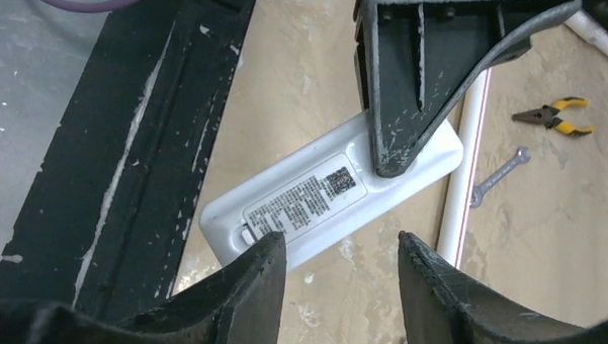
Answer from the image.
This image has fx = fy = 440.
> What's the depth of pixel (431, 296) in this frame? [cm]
8.7 centimeters
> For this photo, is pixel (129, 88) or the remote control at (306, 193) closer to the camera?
the remote control at (306, 193)
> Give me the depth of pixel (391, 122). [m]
0.201 meters
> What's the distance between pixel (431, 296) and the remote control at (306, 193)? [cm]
12.4 centimeters
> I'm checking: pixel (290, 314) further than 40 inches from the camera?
no
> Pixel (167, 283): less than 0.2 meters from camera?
no
